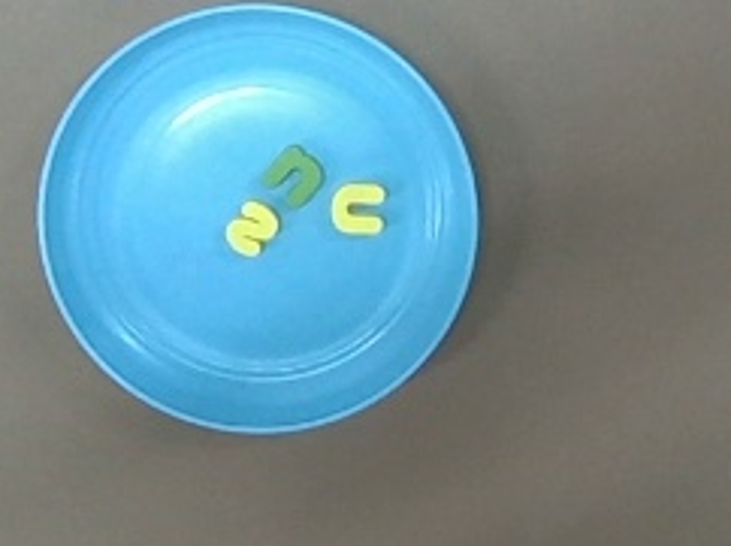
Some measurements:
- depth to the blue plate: 53.9 cm
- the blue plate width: 19.5 cm
